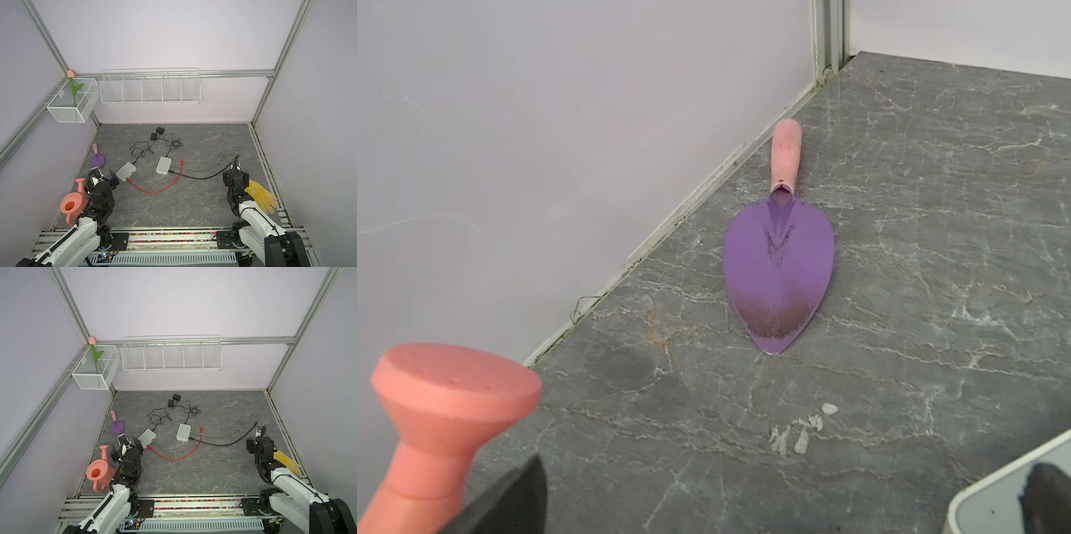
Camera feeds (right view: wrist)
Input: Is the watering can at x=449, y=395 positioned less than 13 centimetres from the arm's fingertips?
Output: yep
